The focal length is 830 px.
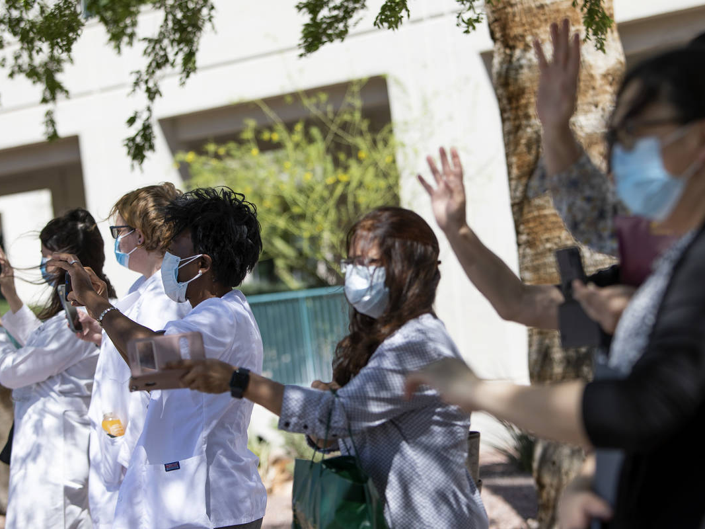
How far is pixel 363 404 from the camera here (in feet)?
7.50

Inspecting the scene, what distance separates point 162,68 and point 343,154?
5.75 metres

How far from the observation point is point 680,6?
8.23 metres

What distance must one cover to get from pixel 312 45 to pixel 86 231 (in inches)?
60.8

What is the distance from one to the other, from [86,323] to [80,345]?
0.93ft

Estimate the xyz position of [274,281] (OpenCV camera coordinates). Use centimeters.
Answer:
(-144, 31, 1538)

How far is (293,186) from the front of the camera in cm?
1055

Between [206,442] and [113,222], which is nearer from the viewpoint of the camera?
[206,442]

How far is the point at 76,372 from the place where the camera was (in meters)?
4.33

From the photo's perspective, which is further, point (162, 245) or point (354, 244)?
point (162, 245)

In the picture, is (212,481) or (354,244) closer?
(354,244)

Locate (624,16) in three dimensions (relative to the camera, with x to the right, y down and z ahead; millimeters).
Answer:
(2743, -2499, 8372)

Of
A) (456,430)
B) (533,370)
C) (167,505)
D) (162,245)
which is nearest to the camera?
(456,430)

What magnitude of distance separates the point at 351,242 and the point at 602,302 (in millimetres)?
971

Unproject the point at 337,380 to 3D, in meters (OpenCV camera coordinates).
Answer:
(-0.05, 0.37, 2.63)

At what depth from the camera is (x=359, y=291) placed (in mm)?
2451

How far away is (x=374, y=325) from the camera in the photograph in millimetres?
2501

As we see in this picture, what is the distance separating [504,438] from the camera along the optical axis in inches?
316

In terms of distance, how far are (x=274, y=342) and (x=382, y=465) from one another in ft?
26.4

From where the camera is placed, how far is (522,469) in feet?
24.5

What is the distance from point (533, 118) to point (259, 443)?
494 cm

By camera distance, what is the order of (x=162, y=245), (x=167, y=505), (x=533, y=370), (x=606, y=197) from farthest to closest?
1. (x=533, y=370)
2. (x=162, y=245)
3. (x=167, y=505)
4. (x=606, y=197)

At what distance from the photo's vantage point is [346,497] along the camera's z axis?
218cm
